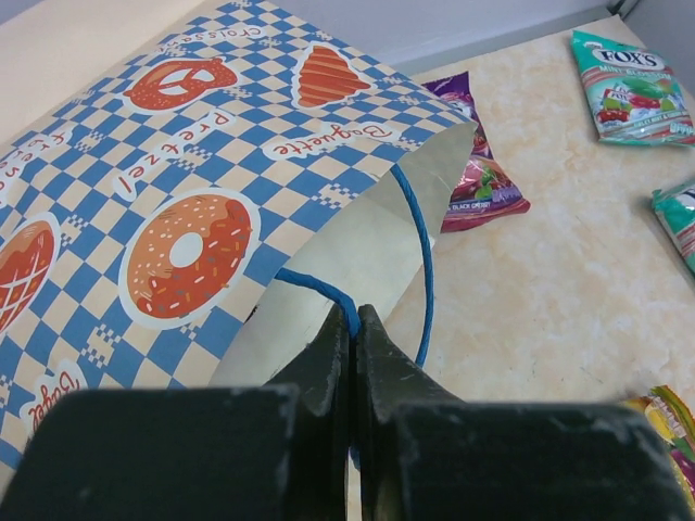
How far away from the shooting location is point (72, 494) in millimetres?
30

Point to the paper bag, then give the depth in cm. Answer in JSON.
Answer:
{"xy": [185, 163], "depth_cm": 12.5}

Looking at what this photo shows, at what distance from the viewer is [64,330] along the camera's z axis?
11.3cm

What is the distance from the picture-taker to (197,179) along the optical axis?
4.74 inches

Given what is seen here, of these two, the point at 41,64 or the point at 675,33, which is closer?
the point at 41,64

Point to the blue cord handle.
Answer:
[424, 250]

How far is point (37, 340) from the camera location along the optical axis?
116mm

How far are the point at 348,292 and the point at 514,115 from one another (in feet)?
0.988

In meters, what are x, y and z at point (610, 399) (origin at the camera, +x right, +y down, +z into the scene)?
(0.232, 0.125, 0.378)

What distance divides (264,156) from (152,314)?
0.053 m

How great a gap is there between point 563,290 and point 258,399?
436mm

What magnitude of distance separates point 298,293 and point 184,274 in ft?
0.871

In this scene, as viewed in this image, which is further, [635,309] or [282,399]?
[635,309]

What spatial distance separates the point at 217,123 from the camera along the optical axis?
134 millimetres

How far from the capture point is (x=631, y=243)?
44.7 centimetres

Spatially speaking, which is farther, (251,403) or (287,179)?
(287,179)

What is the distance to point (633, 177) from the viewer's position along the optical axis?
1.589 ft

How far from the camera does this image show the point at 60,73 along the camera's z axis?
1.108 ft

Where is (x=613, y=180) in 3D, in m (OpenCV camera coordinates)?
(0.296, -0.092, 0.478)
